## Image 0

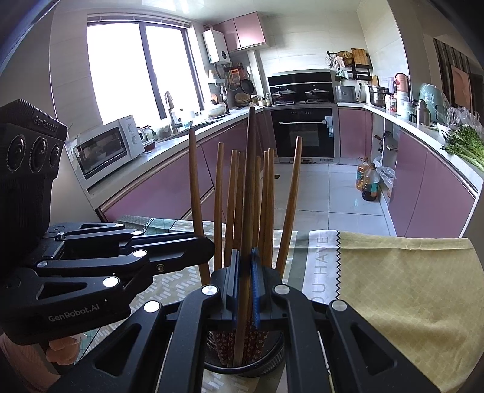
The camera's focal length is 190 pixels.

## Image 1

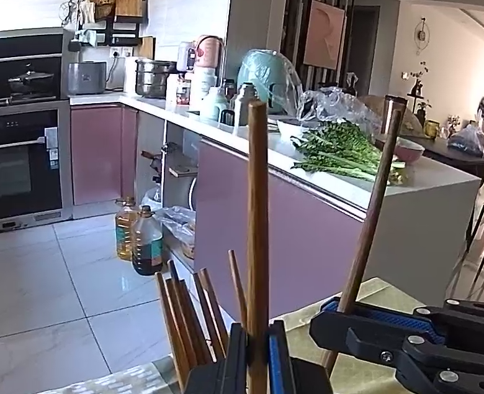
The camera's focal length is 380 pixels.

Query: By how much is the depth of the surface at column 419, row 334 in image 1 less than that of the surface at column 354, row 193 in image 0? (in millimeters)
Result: 1437 millimeters
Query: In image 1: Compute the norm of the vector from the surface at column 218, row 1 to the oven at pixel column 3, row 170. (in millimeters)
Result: 1578 millimeters
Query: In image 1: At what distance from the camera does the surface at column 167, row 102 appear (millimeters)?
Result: 2002 millimeters
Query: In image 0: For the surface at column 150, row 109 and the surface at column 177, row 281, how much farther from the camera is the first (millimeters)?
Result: 1130 millimeters
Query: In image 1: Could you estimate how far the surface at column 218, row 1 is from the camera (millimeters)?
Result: 1826 millimeters
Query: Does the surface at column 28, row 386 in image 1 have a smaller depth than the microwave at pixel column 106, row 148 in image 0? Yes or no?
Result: no
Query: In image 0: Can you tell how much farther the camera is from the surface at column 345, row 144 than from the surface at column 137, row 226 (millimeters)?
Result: 1494 millimeters
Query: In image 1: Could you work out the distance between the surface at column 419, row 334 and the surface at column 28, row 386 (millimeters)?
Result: 1423 millimeters
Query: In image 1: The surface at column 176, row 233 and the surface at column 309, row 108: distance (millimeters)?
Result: 882 millimeters
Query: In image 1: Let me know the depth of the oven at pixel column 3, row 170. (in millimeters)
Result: 2006 millimeters
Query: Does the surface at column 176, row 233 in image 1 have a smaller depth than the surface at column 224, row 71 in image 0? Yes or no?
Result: yes
